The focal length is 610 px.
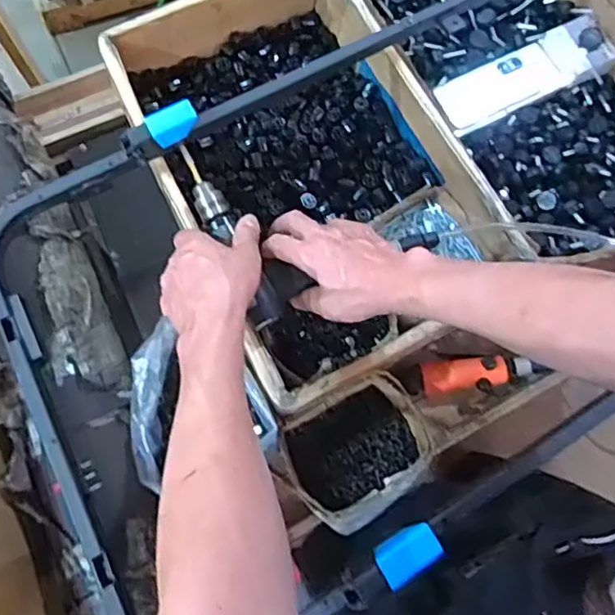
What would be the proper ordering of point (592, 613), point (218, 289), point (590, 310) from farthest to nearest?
point (218, 289)
point (590, 310)
point (592, 613)

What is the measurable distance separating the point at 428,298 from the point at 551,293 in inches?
4.19

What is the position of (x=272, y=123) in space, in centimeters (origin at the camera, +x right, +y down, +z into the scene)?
(-4.9, -26.4, 83.4)

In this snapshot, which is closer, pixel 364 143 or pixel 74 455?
pixel 74 455

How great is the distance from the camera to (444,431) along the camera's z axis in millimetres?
885

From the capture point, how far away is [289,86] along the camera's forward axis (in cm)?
85.6

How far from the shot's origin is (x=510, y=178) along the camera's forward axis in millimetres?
838

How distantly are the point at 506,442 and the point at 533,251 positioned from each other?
888mm

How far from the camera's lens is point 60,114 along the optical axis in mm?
937

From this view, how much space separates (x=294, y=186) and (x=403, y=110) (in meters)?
0.185

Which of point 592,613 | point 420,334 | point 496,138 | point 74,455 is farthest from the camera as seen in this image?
point 496,138

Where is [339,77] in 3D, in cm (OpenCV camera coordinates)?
(4.9, -34.8, 87.1)

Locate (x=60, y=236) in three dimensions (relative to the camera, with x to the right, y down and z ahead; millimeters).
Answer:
(-274, -84, 681)

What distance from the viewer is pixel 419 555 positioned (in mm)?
584

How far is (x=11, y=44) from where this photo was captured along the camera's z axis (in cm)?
123.6

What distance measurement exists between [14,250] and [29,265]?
0.023m

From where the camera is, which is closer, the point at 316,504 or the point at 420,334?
the point at 420,334

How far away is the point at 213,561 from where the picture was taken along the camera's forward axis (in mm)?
444

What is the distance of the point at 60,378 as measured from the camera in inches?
25.71

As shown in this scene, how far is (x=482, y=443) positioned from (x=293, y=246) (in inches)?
41.63

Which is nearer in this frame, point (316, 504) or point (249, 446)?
point (249, 446)

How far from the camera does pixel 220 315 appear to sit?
544mm

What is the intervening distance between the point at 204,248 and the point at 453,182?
1.207 feet
